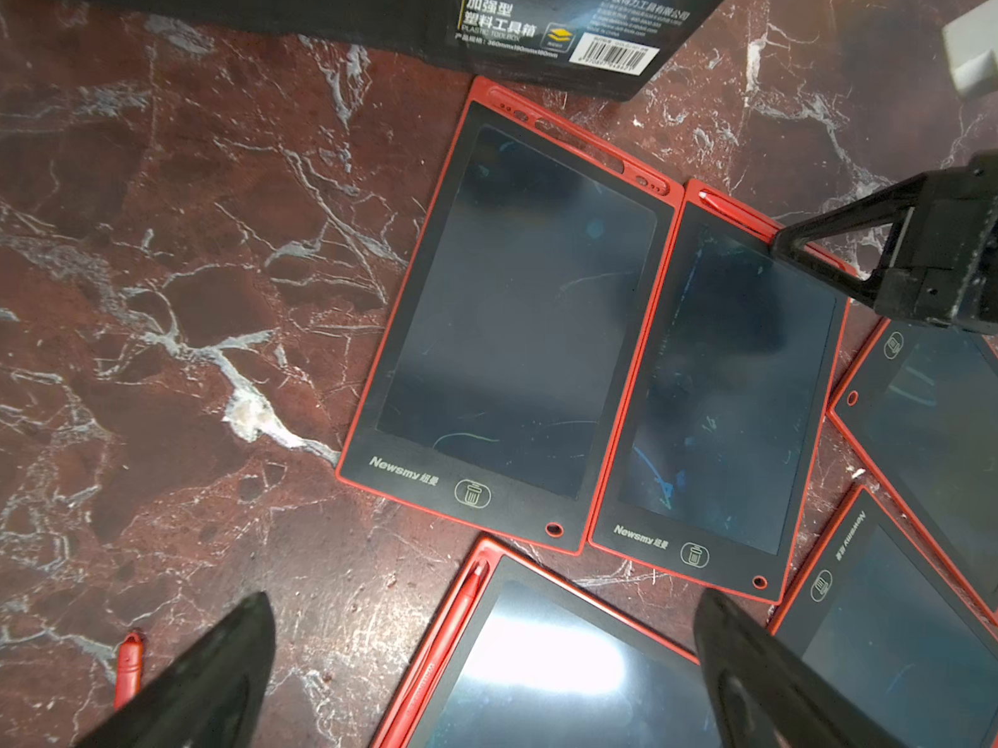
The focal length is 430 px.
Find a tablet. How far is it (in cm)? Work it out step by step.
Position in the image: (482, 430)
Endpoints: (455, 519), (589, 134)
Apparent size = sqrt((589 - 455)^2 + (519 - 134)^2) = 408 px
Physical size ≈ 22.5 cm
Depth = focal length * physical size / apparent size = 430 * 22.5 / 408 = 23.7 cm
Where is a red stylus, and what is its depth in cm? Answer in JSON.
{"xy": [132, 651], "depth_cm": 19.3}
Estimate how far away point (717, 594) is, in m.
0.090
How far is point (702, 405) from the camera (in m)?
0.267
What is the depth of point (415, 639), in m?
0.224
